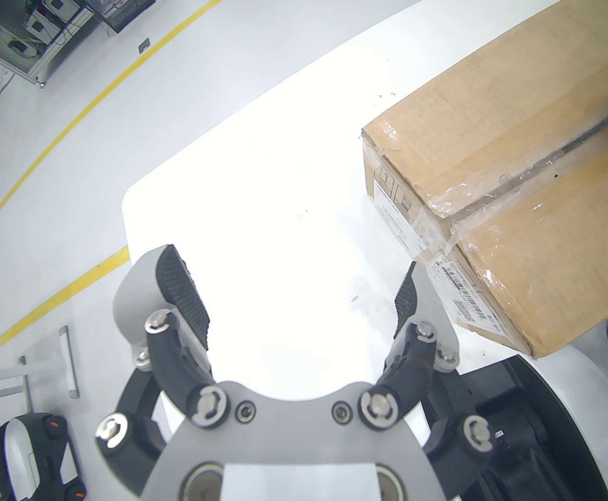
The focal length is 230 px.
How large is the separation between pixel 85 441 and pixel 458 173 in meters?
2.145

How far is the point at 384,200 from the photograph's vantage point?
0.936 feet

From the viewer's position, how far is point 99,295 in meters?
1.360

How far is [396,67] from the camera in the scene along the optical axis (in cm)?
38.1

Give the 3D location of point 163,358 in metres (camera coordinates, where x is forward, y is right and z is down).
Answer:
(0.067, -0.040, 0.033)

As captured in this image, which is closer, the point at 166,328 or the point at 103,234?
the point at 166,328

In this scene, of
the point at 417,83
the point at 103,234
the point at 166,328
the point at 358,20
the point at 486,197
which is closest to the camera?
the point at 166,328

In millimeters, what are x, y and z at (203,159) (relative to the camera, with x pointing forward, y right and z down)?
(482, -199, -200)

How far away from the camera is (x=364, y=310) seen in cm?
34.9

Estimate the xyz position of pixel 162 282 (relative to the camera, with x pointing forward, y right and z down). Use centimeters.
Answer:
(8.4, -5.0, 1.2)

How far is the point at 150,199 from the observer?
1.684 feet

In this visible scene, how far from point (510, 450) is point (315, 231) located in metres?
0.763

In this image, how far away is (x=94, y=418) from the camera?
1.234 meters

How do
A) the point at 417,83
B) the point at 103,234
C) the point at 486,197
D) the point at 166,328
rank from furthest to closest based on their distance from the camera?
the point at 103,234 > the point at 417,83 > the point at 486,197 > the point at 166,328

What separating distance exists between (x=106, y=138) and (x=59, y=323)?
1350 mm

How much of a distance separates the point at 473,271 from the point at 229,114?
1448 millimetres

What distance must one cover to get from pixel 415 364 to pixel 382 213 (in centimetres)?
29.8

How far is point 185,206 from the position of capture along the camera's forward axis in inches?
18.87

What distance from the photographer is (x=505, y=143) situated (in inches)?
6.69

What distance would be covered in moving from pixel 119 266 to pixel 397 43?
1.650 metres

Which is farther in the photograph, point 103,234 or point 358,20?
point 103,234

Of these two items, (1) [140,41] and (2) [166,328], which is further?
(1) [140,41]

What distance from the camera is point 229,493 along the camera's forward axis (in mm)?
45
